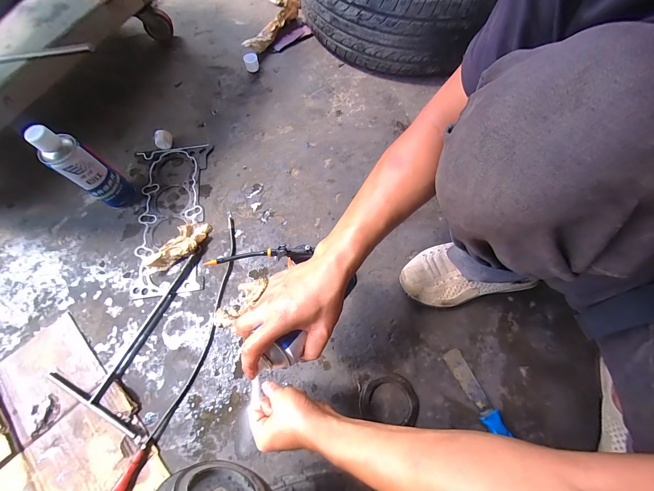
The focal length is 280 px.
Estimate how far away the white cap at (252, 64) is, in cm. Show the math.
Opposite edges: (248, 52), (254, 73)
Real size ≈ 5.9 cm
Size in pixels = sqrt((254 - 248)^2 + (73 - 52)^2) = 22 px
Depth = focal length * real size / size in pixels = 280 * 5.9 / 22 = 75.1 cm
